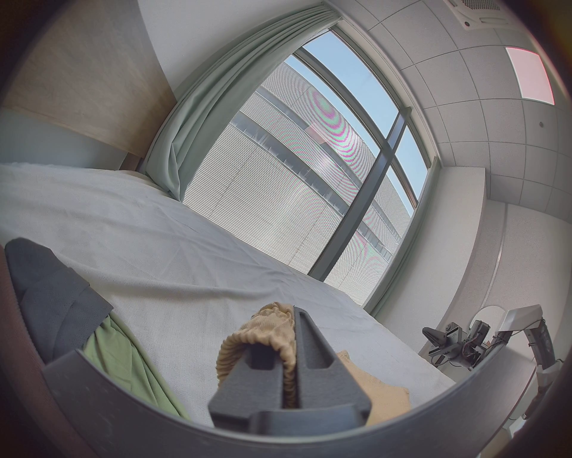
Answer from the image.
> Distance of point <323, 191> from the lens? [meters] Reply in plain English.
Point <323, 191> sits 1.31 m from the camera.
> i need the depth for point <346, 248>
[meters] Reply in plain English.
Looking through the camera, point <346, 248> is about 1.45 m away.
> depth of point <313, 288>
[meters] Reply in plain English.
The camera's distance to point <313, 288> comes out to 0.92 m.
